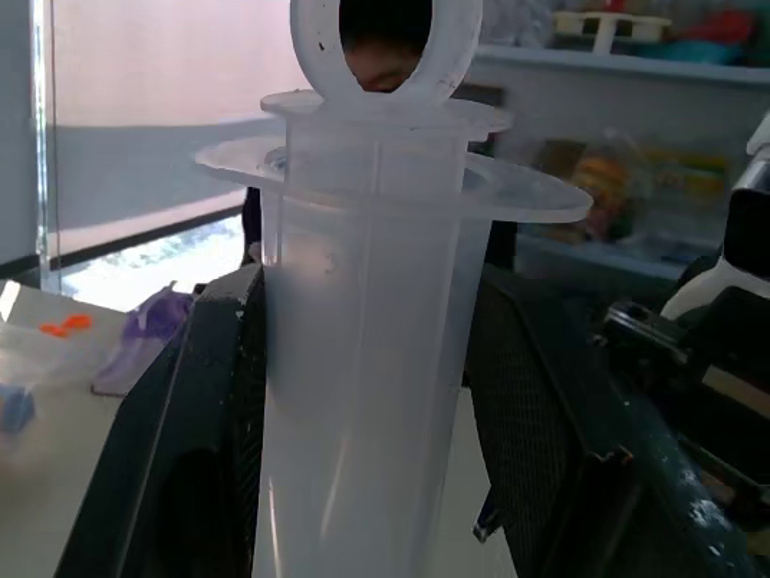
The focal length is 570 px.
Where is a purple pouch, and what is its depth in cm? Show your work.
Pixel: (155, 319)
Edges: (97, 392), (176, 292)
Apparent span = sqrt((176 - 97)^2 + (392 - 292)^2) = 127 px
Actual span: about 12.5 cm
Depth = focal length * actual span / apparent span = 570 * 12.5 / 127 = 56.1 cm
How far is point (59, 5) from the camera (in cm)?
98.4
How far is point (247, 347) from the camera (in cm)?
7.8
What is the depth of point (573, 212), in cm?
8.1
